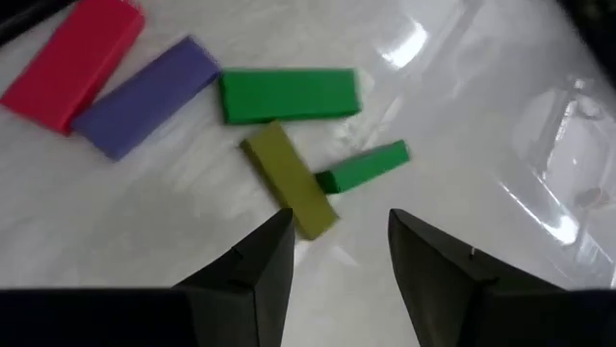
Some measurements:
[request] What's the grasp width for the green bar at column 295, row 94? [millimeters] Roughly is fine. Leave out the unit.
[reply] 31
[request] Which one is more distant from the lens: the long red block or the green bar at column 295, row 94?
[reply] green bar
